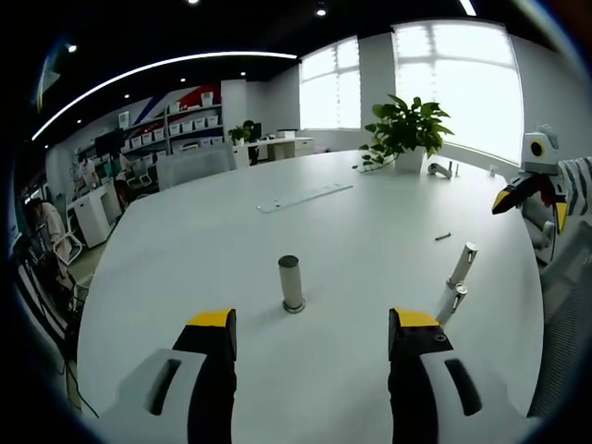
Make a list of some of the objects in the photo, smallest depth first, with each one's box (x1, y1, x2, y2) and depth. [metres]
- silver metal cylinder: [436, 283, 467, 326]; 0.139 m
- silver metal cylinder: [447, 242, 478, 289]; 0.177 m
- silver metal cylinder: [278, 255, 305, 314]; 0.194 m
- green potted plant: [360, 94, 453, 173]; 0.685 m
- gray office chair: [156, 143, 237, 191]; 0.783 m
- green potted plant: [228, 126, 251, 145]; 2.823 m
- white desk: [233, 137, 313, 168]; 3.347 m
- white storage bin: [169, 124, 180, 135]; 3.482 m
- white storage bin: [201, 92, 213, 106]; 3.632 m
- white storage bin: [193, 117, 205, 130]; 3.808 m

